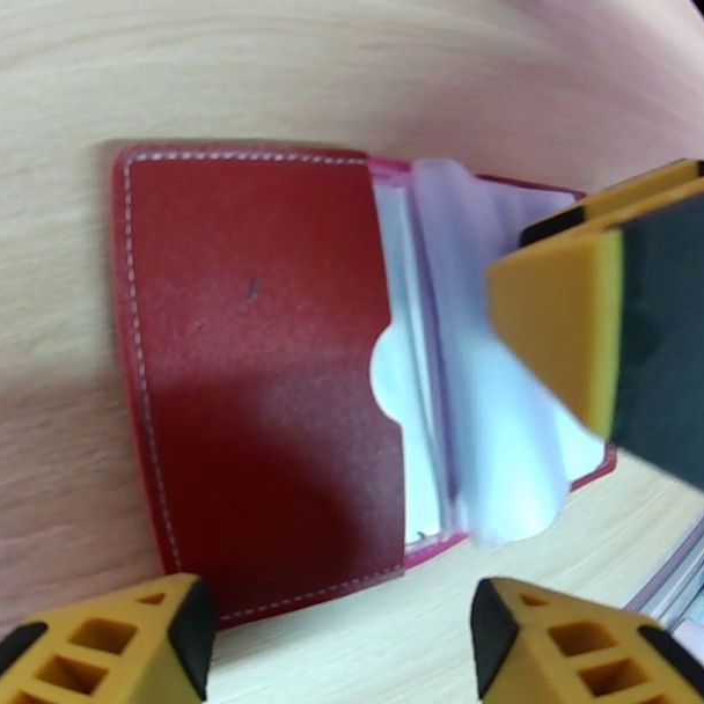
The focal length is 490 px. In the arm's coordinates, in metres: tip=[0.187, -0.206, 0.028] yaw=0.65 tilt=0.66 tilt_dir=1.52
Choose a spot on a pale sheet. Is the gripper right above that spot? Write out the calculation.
Pale sheet: at (493, 430)
Spot straight below the gripper: (315, 574)
Gap right in the picture ≈ 0.046 m
Gap up in the picture ≈ 0.032 m
Picture right, in the arm's axes = (cos(yaw), sin(yaw)) = (cos(0.65), sin(0.65)) = (0.796, 0.605)
Picture up, in the arm's axes = (-sin(yaw), cos(yaw)) = (-0.605, 0.796)
Move = gap right × picture right + gap up × picture up = 0.046 × (0.796, 0.605) + 0.032 × (-0.605, 0.796) = (0.017, 0.053) m
Goal = tip + move = (0.187, -0.206) + (0.017, 0.053) = (0.204, -0.153) m
Distance to move = √(0.017² + 0.053²) = 0.056 m
Lined up (within 0.02 m)? 0.056 ≥ 0.02, so no
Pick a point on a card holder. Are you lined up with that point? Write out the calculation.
Card holder: at (250, 394)
Spot straight below the gripper: (315, 574)
Gap right in the picture ≈ -0.014 m
Gap up in the picture ≈ 0.042 m
Picture right, in the arm's axes = (cos(yaw), sin(yaw)) = (cos(0.65), sin(0.65)) = (0.796, 0.605)
Picture up, in the arm's axes = (-sin(yaw), cos(yaw)) = (-0.605, 0.796)
Move = gap right × picture right + gap up × picture up = -0.014 × (0.796, 0.605) + 0.042 × (-0.605, 0.796) = (-0.037, 0.025) m
Goal = tip + move = (0.187, -0.206) + (-0.037, 0.025) = (0.150, -0.181) m
Distance to move = √((-0.037)² + 0.025²) = 0.045 m
Lined up (within 0.02 m)? 0.045 ≥ 0.02, so no
